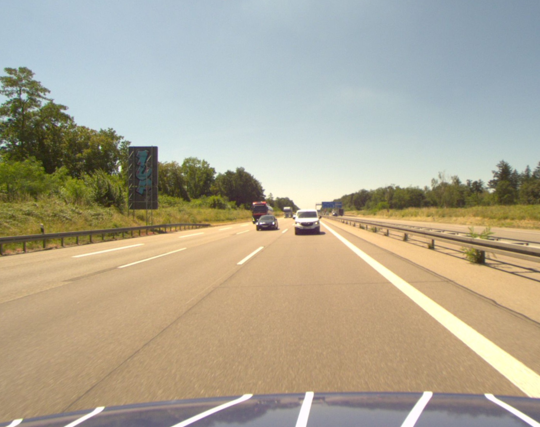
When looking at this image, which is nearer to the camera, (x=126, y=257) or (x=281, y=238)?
(x=126, y=257)

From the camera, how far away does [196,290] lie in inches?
318

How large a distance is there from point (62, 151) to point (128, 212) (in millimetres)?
32996

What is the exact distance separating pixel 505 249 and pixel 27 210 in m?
26.7

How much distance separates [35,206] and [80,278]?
1886cm

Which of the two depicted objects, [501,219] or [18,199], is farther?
[501,219]

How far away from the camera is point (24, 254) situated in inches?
735

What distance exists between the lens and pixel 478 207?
2129 inches

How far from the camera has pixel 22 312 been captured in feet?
22.8

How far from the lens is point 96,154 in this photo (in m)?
63.3

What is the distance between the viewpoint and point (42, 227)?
20.3 meters

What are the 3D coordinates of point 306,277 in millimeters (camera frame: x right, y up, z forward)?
(1018, -1643, 8917)

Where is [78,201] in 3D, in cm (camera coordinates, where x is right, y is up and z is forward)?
(-1626, 97, 3268)

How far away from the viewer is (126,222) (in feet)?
105

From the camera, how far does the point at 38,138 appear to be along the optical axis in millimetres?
56188

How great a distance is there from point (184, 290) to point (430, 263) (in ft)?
23.3

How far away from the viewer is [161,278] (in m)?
9.88

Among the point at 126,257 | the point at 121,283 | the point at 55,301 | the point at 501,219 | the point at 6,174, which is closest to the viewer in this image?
the point at 55,301

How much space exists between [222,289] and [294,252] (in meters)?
6.87

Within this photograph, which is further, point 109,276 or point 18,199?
point 18,199

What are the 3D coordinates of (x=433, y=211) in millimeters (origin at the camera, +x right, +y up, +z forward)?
(34849, 330, 70008)

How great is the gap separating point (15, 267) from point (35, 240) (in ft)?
21.7

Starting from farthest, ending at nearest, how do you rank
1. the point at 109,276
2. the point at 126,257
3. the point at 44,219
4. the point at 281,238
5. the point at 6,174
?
the point at 6,174
the point at 44,219
the point at 281,238
the point at 126,257
the point at 109,276
